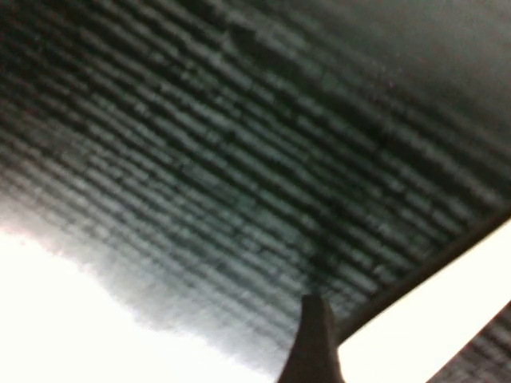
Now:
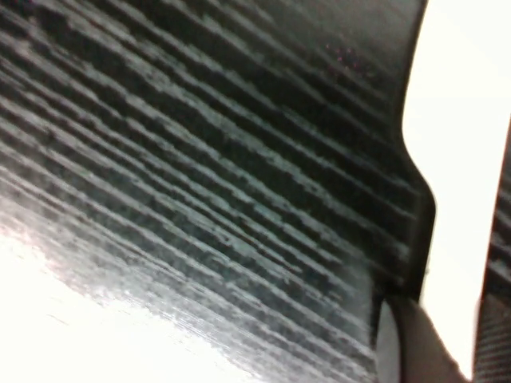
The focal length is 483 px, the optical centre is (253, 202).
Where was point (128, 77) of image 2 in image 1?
[302, 80]
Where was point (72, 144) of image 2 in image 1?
[250, 139]
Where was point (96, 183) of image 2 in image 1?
[267, 173]
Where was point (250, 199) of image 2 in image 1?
[404, 186]
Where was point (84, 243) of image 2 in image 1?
[254, 227]
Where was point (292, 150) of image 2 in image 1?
[446, 140]
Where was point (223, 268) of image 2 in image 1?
[376, 250]
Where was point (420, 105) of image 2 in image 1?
out of view
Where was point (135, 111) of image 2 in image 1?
[305, 109]
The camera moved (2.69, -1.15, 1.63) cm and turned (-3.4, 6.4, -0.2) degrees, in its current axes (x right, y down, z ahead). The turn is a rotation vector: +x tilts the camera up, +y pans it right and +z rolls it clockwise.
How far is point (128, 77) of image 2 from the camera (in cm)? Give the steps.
In image 1: (302, 80)
Lens distortion: small
Without the rotation = (302, 80) rotated by (3.4, -6.4, 0.2) degrees = (249, 50)
Shift in x = 249 - 128 = 121 px
Pixels from centre = 249 - 253 = -4 px
Depth = (focal length · move right - pixels from centre · move ahead) / shift = (483 · 2.69 - (-4) · 1.63) / 121 = (1299.27 - (-6.52)) / 121 = 1305.79 / 121 = 10.8 cm
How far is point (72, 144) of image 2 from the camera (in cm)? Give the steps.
In image 1: (250, 139)
Lens distortion: small
Without the rotation = (250, 139) rotated by (3.4, -6.4, 0.2) degrees = (196, 109)
Shift in x = 196 - 72 = 124 px
Pixels from centre = 196 - 253 = -57 px
Depth = (focal length · move right - pixels from centre · move ahead) / shift = (483 · 2.69 - (-57) · 1.63) / 124 = (1299.27 - (-92.91)) / 124 = 1392.18 / 124 = 11.2 cm
